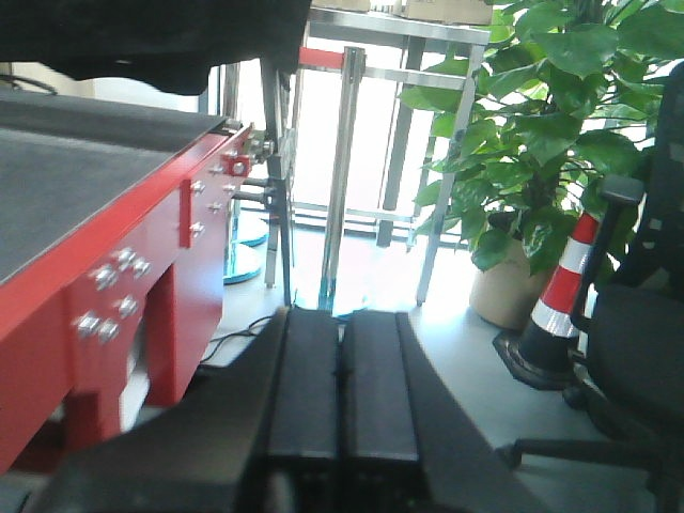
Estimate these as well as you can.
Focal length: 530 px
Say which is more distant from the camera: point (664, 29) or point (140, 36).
point (664, 29)

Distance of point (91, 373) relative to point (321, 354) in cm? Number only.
38.4

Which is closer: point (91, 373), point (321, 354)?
point (321, 354)

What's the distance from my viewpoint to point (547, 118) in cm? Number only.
144.9

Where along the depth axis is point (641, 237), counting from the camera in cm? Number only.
121.6

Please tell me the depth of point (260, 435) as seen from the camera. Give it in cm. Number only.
7.3

